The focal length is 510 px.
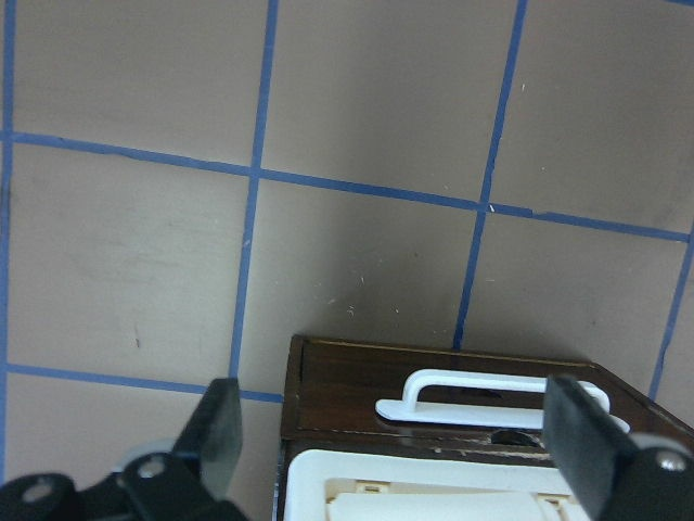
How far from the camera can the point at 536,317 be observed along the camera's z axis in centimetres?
56.2

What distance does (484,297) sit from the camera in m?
0.553

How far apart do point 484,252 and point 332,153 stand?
0.630ft

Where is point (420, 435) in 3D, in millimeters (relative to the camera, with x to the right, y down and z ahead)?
(47, 129, 369)

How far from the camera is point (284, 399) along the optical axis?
397 millimetres

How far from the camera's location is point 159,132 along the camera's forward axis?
1.636 feet

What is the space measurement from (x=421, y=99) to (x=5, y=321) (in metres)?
0.482

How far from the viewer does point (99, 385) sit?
1.768 ft

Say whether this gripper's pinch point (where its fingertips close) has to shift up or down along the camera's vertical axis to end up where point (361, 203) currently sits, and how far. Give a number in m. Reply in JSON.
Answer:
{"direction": "up", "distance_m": 0.096}

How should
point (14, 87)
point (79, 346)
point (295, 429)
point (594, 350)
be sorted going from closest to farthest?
point (295, 429) → point (14, 87) → point (79, 346) → point (594, 350)

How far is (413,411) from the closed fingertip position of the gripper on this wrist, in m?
0.243

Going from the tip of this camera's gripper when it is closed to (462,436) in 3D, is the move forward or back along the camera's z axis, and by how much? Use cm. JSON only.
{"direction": "forward", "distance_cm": 21.5}

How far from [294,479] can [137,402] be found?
0.297 meters

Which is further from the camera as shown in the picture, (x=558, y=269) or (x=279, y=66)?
(x=558, y=269)

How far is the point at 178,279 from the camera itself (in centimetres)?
52.5

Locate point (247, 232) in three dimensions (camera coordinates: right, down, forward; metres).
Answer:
(-0.111, -0.027, 0.522)

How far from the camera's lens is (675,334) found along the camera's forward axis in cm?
57.9

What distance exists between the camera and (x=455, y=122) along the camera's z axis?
0.517 meters

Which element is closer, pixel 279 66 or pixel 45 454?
pixel 279 66

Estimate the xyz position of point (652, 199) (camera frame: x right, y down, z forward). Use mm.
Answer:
(321, -65, 547)

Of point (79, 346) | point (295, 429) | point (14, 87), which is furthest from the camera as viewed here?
point (79, 346)

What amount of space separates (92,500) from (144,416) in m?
0.501

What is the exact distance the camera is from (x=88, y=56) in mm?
481

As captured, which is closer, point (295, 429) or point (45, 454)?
point (295, 429)

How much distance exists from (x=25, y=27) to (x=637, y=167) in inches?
24.63

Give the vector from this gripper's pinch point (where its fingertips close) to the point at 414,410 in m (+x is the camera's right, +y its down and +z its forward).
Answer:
(0.034, 0.078, 0.229)

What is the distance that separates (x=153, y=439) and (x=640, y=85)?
63.9 centimetres
